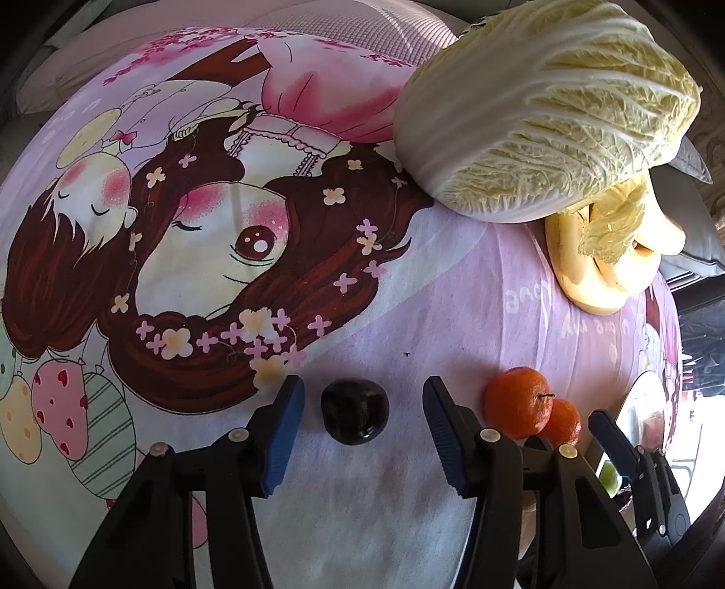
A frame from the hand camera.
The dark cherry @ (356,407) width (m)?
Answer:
0.028 m
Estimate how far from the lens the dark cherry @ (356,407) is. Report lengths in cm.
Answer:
10.6 cm
